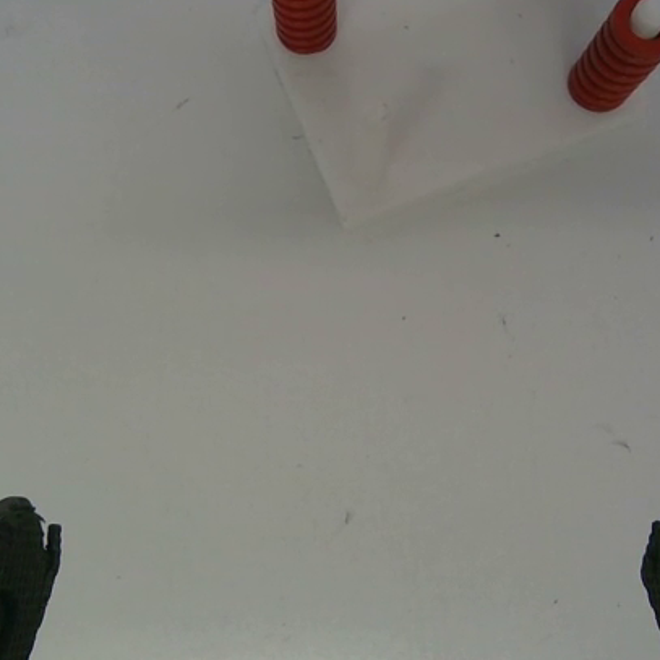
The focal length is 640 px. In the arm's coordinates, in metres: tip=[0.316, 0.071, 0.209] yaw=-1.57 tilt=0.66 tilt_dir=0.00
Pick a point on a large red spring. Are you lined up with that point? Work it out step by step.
Large red spring: pixel (620, 57)
Going straight down, the gripper lands at: (343, 479)
Offset right in the picture ≈ 0.117 m
Offset up in the picture ≈ 0.172 m
Picture right, in the arm's axes = (cos(yaw), sin(yaw)) = (cos(-1.57), sin(-1.57)) = (0.001, -1.000)
Picture up, in the arm's axes = (-sin(yaw), cos(yaw)) = (1.000, 0.001)
Move = offset right · picture right + offset up · picture up = 0.117 · (0.001, -1.000) + 0.172 · (1.000, 0.001) = (0.172, -0.117) m
Target = tip + move = (0.316, 0.071) + (0.172, -0.117) = (0.488, -0.046) m
Length of the move = √(0.172² + (-0.117)²) = 0.208 m
Lined up (within 0.02 m)? 0.208 ≥ 0.02, so no
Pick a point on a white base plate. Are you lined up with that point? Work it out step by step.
White base plate: pixel (437, 96)
Going straight down, the gripper lands at: (343, 479)
Offset right in the picture ≈ 0.047 m
Offset up in the picture ≈ 0.181 m
Picture right, in the arm's axes = (cos(yaw), sin(yaw)) = (cos(-1.57), sin(-1.57)) = (0.001, -1.000)
Picture up, in the arm's axes = (-sin(yaw), cos(yaw)) = (1.000, 0.001)
Move = offset right · picture right + offset up · picture up = 0.047 · (0.001, -1.000) + 0.181 · (1.000, 0.001) = (0.181, -0.047) m
Target = tip + move = (0.316, 0.071) + (0.181, -0.047) = (0.497, 0.024) m
Length of the move = √(0.181² + (-0.047)²) = 0.187 m
Lined up (within 0.02 m)? 0.187 ≥ 0.02, so no
